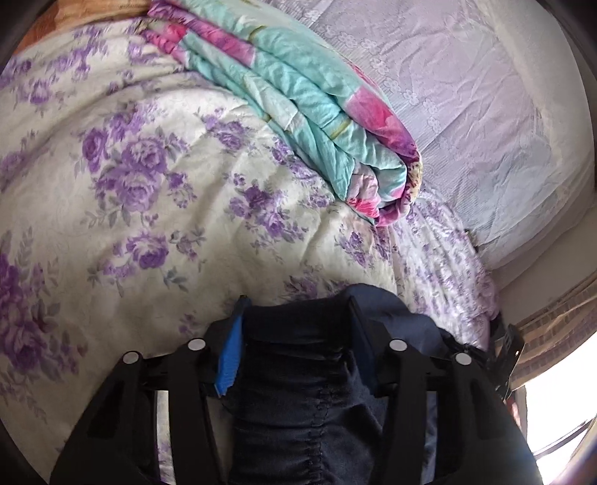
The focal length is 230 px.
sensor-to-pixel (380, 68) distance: 42.4 centimeters
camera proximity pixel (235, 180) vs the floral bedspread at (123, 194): the floral bedspread at (123, 194)
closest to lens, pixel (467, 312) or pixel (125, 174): pixel (125, 174)
